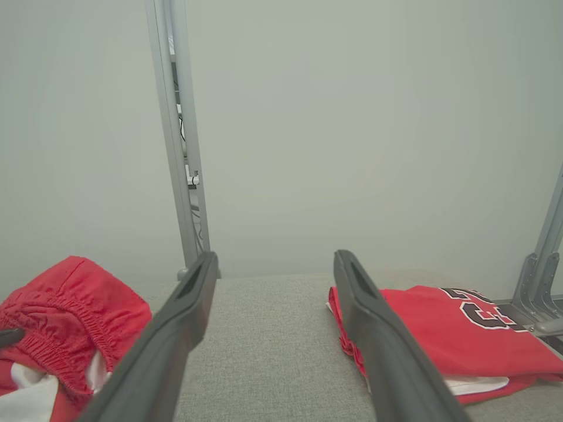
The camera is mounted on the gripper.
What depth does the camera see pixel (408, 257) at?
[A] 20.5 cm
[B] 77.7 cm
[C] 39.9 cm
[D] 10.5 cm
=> [B] 77.7 cm
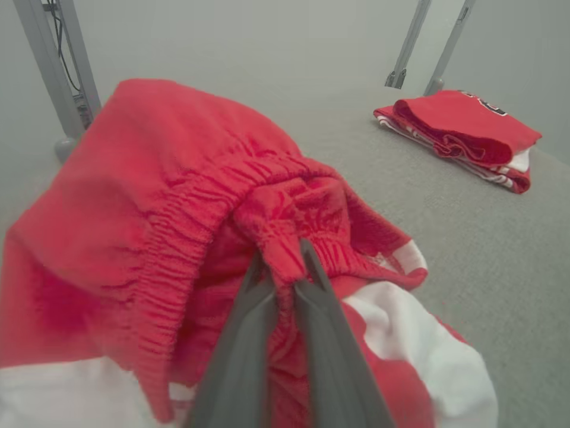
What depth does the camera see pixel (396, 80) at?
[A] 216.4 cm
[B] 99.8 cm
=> [B] 99.8 cm
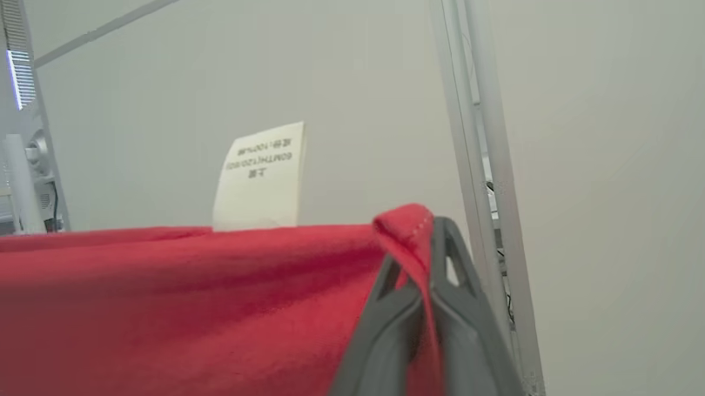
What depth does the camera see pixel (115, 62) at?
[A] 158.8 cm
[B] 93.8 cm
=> [B] 93.8 cm
